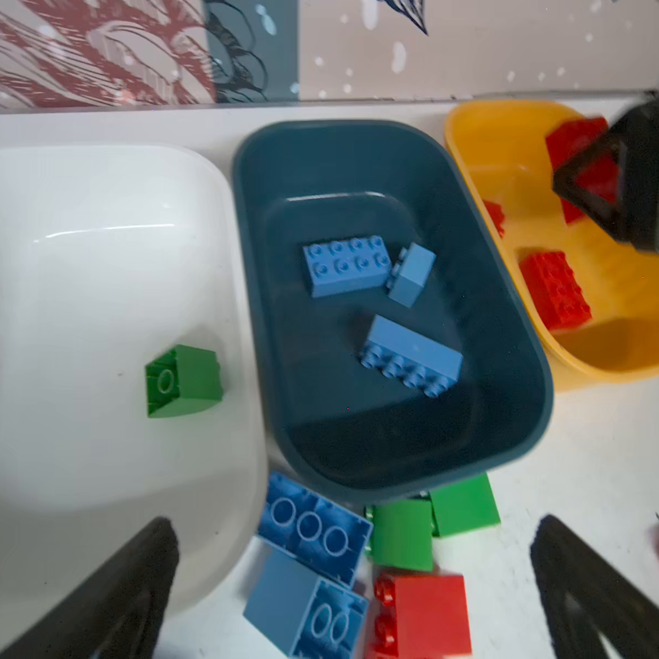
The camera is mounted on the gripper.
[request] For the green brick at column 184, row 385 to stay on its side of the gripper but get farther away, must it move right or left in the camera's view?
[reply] Left.
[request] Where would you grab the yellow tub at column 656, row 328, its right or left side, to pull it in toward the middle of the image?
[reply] Left.
